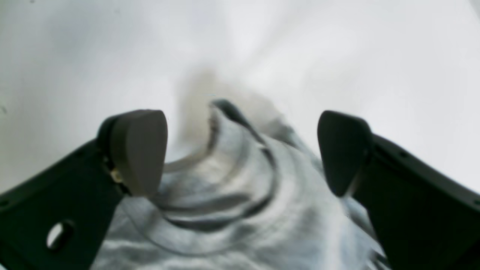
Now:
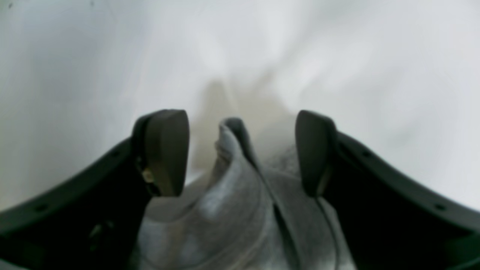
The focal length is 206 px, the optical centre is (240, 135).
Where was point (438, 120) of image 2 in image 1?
[374, 111]
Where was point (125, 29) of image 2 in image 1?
[155, 31]
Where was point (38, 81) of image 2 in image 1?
[82, 67]
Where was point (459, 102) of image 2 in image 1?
[387, 99]
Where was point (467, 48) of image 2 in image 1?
[394, 63]
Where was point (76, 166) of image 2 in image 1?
hidden
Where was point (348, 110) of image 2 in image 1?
[316, 101]
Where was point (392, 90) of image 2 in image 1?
[345, 89]
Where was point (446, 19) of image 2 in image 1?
[382, 42]
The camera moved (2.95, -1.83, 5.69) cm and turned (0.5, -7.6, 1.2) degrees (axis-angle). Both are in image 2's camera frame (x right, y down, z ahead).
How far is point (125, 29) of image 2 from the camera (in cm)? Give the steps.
Same point in image 1: (155, 31)
Lens distortion: small
With the camera's turn undone = (155, 31) rotated by (-0.5, 7.6, -1.2) degrees = (184, 39)
Shift in x = 184 - 125 = 59 px
Pixels from centre = 184 - 240 = -56 px
Depth = (focal length * move right - pixels from centre * move ahead) / shift = (206 * 2.95 - (-56) * 5.69) / 59 = (607.7 - (-318.64)) / 59 = 926.34 / 59 = 15.7 cm
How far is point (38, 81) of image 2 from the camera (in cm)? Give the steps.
Same point in image 1: (82, 67)
Lens distortion: small
With the camera's turn undone = (82, 67) rotated by (-0.5, 7.6, -1.2) degrees = (121, 77)
Shift in x = 121 - 38 = 83 px
Pixels from centre = 121 - 240 = -119 px
Depth = (focal length * move right - pixels from centre * move ahead) / shift = (206 * 2.95 - (-119) * 5.69) / 83 = (607.7 - (-677.11)) / 83 = 1284.81 / 83 = 15.5 cm
